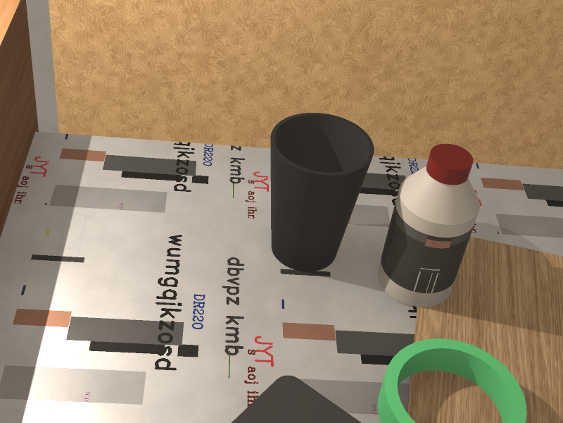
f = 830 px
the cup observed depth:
587 millimetres
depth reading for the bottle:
581 millimetres
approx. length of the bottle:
127 millimetres
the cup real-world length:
120 millimetres
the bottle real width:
57 millimetres
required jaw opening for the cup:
64 millimetres
